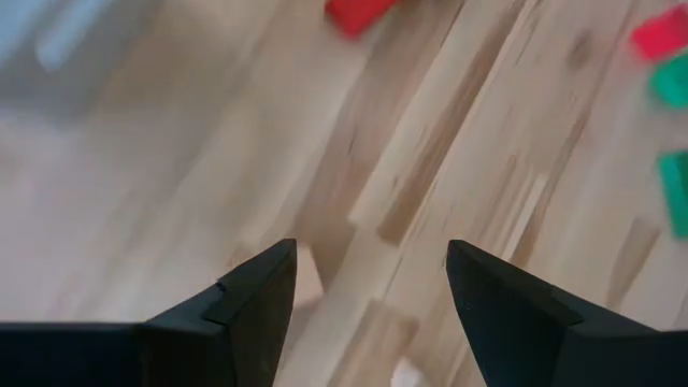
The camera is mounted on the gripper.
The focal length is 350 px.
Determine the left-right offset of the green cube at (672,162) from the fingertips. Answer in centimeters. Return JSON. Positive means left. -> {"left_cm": -27.6}
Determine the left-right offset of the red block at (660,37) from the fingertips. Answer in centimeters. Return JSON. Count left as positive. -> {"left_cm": -25.5}
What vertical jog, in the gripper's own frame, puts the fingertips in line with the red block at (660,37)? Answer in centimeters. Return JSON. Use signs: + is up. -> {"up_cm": 8.3}
